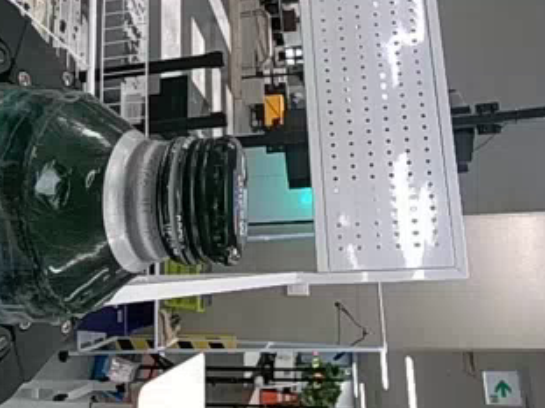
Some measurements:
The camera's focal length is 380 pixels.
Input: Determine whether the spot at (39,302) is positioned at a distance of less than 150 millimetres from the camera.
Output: yep
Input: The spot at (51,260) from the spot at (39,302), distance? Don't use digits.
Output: thirteen millimetres
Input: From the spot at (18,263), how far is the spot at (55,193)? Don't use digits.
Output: nineteen millimetres
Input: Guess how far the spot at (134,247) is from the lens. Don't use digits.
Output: ninety-two millimetres
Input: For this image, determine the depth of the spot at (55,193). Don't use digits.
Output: eighty millimetres
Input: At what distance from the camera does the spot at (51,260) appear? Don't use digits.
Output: eighty-two millimetres
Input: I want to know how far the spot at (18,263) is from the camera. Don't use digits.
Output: eighty-two millimetres
